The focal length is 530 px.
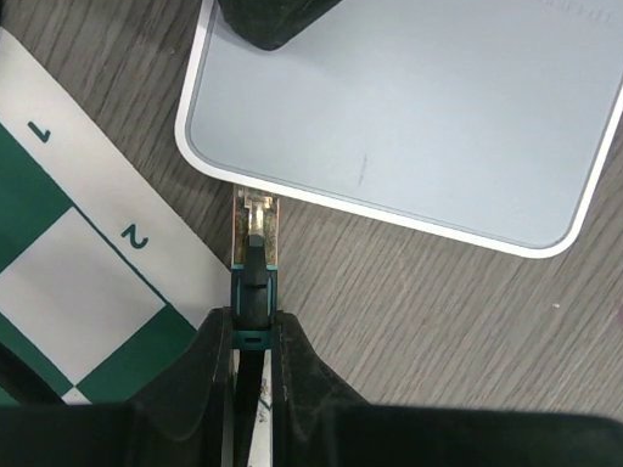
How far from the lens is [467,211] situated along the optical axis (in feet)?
0.441

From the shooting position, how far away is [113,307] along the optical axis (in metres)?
0.143

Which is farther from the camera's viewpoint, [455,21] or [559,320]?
[559,320]

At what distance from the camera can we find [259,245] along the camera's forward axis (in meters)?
0.130

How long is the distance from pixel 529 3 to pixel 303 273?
0.283 feet

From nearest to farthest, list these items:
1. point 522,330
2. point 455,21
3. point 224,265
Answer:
point 455,21 < point 224,265 < point 522,330

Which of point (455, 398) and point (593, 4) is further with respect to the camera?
point (455, 398)

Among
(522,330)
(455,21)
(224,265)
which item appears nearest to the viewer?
(455,21)

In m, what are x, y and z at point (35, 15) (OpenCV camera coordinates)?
(-0.070, -0.055, 0.128)

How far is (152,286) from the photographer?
0.144 m

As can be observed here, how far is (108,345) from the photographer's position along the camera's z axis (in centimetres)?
14.4

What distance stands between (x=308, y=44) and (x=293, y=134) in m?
0.020

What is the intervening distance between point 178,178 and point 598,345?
14.0 centimetres

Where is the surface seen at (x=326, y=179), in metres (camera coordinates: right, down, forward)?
(0.003, -0.013, 0.127)

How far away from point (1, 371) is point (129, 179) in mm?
59

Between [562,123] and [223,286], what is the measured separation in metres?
0.096

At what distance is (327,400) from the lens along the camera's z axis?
0.082m

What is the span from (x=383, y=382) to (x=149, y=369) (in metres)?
0.071

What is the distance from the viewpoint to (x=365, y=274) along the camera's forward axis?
15.6 cm

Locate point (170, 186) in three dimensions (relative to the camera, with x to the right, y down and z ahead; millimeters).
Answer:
(-39, -13, 142)

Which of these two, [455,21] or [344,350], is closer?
[455,21]

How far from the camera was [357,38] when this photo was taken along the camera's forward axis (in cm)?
12.2

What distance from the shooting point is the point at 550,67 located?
13.1 cm
